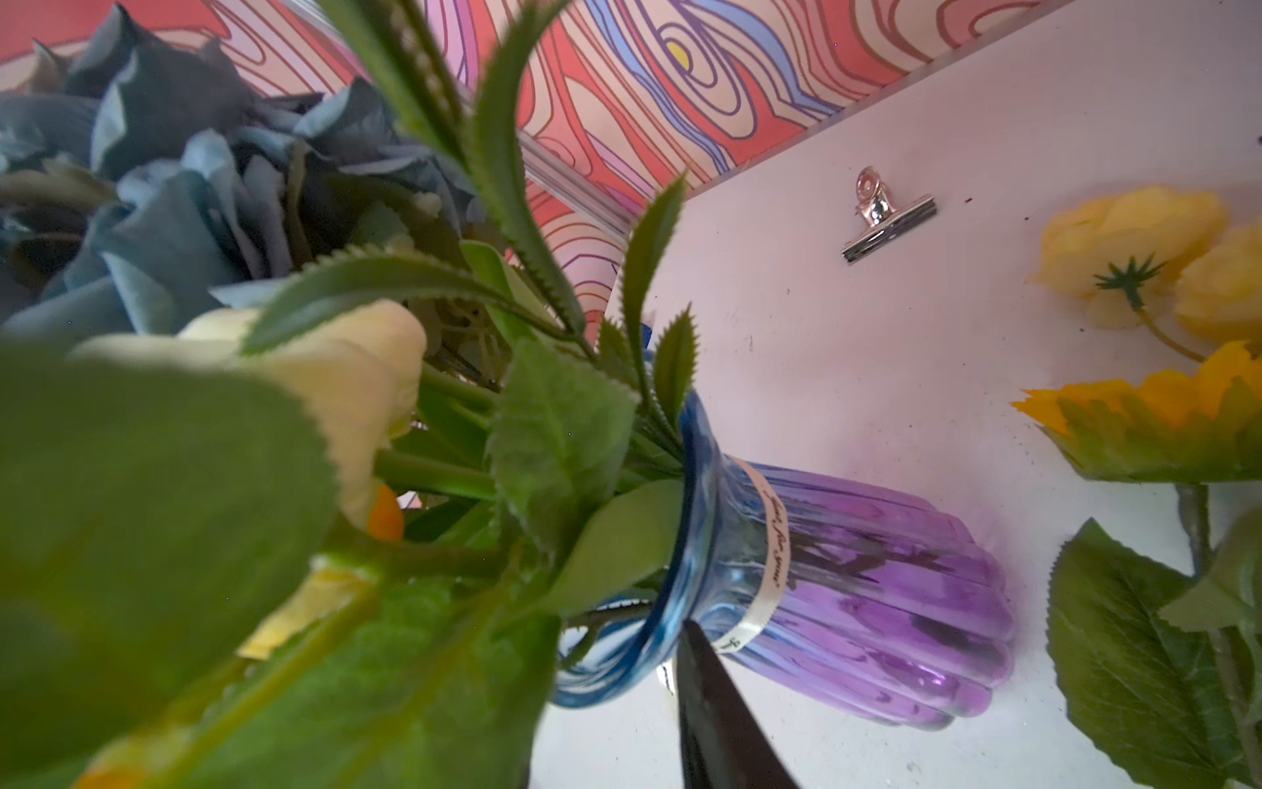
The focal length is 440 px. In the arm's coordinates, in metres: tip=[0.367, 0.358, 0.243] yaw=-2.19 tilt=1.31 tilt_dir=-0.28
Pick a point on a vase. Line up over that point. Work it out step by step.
Vase: pixel (887, 634)
Going straight down, the gripper lands at: (945, 712)
Offset right in the picture ≈ 0.004 m
Offset up in the picture ≈ 0.020 m
Picture right, in the arm's axes = (cos(yaw), sin(yaw)) = (cos(-2.19), sin(-2.19)) = (-0.580, -0.814)
Picture up, in the arm's axes = (-sin(yaw), cos(yaw)) = (0.814, -0.580)
Move = offset right × picture right + offset up × picture up = 0.004 × (-0.580, -0.814) + 0.020 × (0.814, -0.580) = (0.014, -0.015) m
Target = tip + move = (0.367, 0.358) + (0.014, -0.015) = (0.381, 0.343) m
Distance to move = √(0.014² + (-0.015)²) = 0.021 m
Lined up to begin with (within 0.02 m)? 0.021 ≥ 0.02, so no
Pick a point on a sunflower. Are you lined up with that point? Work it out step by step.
Sunflower: pixel (1119, 436)
Going straight down, the gripper lands at: (945, 712)
Offset right in the picture ≈ 0.092 m
Offset up in the picture ≈ 0.077 m
Picture right, in the arm's axes = (cos(yaw), sin(yaw)) = (cos(-2.19), sin(-2.19)) = (-0.580, -0.814)
Picture up, in the arm's axes = (-sin(yaw), cos(yaw)) = (0.814, -0.580)
Move = offset right × picture right + offset up × picture up = 0.092 × (-0.580, -0.814) + 0.077 × (0.814, -0.580) = (0.009, -0.120) m
Target = tip + move = (0.367, 0.358) + (0.009, -0.120) = (0.376, 0.238) m
Distance to move = √(0.009² + (-0.120)²) = 0.120 m
Lined up (within 0.02 m)? 0.120 ≥ 0.02, so no
